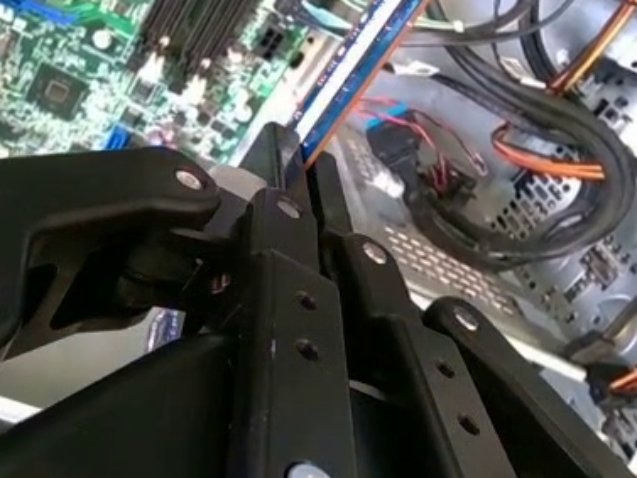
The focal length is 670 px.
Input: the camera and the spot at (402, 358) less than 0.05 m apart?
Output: Nope
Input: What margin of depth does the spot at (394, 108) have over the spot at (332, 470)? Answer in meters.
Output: 0.241
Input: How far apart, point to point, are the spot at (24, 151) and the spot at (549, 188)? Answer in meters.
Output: 0.266
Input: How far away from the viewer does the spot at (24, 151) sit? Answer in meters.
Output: 0.309
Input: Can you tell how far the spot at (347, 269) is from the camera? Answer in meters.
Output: 0.119
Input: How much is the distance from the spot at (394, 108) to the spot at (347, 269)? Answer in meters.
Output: 0.203
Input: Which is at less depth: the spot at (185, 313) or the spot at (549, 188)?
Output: spot at (185, 313)
